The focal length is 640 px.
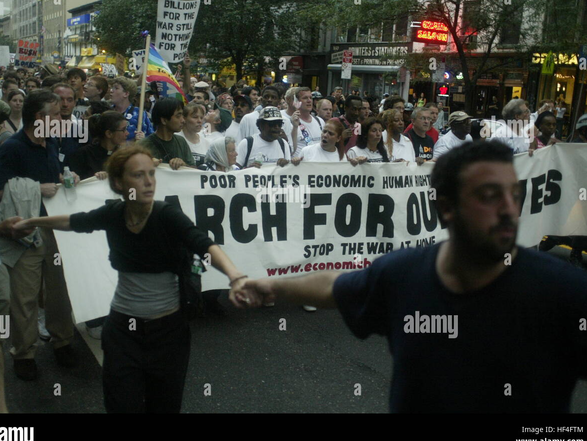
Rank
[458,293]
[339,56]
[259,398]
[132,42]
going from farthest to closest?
1. [132,42]
2. [339,56]
3. [259,398]
4. [458,293]

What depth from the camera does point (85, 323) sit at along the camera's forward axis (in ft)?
18.4

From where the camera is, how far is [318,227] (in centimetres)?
603

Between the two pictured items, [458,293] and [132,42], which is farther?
[132,42]

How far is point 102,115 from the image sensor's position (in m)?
5.03

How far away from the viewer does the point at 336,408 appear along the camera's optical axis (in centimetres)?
417

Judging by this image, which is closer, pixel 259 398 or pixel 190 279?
pixel 190 279

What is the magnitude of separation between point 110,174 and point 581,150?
19.3 feet

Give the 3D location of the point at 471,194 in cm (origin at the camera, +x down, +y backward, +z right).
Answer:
(-7, -174, 48)

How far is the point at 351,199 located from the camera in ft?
20.2

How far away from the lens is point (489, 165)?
176 centimetres

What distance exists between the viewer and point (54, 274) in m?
4.88

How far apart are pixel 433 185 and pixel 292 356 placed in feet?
11.0

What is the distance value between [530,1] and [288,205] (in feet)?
60.0

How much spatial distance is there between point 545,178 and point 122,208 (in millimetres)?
5470

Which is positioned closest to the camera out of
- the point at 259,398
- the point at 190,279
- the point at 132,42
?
the point at 190,279

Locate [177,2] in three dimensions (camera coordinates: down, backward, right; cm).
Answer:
(-296, -865, -157)

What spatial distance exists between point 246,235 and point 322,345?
1199 millimetres

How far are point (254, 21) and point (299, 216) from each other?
86.0ft

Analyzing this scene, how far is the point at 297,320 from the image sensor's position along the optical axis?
5954mm

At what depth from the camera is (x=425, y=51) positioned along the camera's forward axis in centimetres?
2293

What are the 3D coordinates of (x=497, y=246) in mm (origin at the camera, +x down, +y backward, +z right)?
(68, -1688, 536)

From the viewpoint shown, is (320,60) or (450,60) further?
(320,60)
